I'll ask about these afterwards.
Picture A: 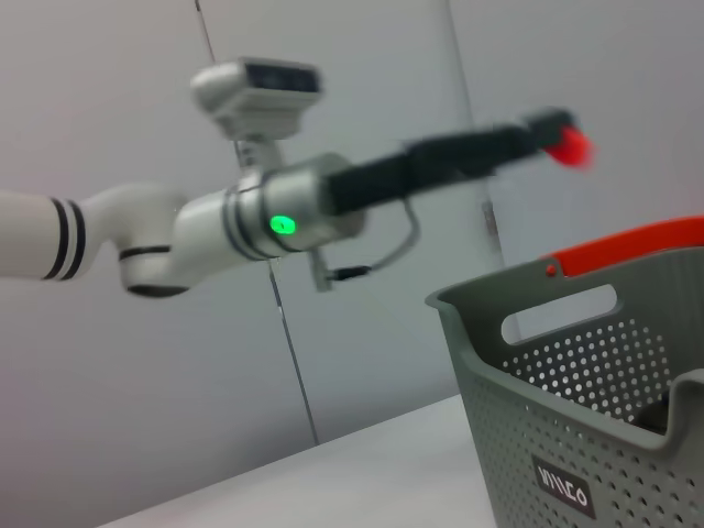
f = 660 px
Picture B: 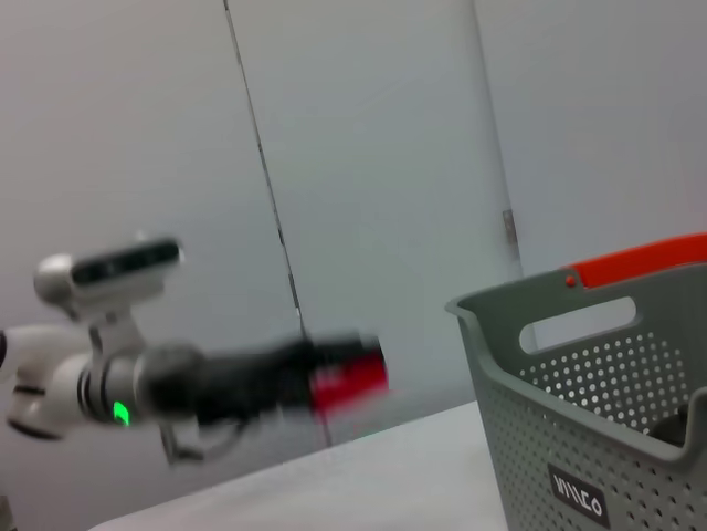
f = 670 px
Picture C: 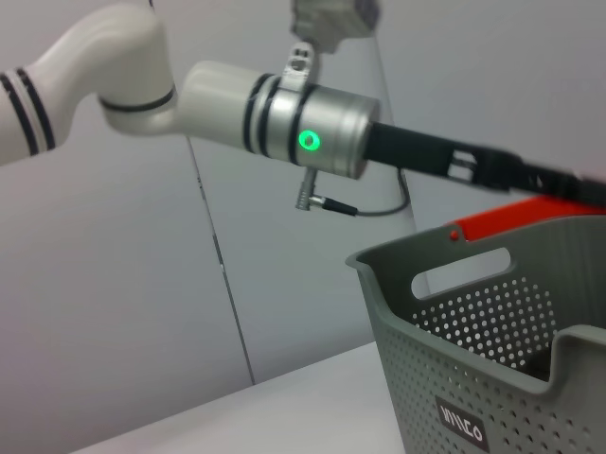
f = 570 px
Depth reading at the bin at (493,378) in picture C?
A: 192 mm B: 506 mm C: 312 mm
C
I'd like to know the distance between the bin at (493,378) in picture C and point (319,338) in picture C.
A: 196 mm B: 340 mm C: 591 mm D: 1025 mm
C
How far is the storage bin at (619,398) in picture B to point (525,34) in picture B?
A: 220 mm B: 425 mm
B
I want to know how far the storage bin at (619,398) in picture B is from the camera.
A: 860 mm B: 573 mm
B
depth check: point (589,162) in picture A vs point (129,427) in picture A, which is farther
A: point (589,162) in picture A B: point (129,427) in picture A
B
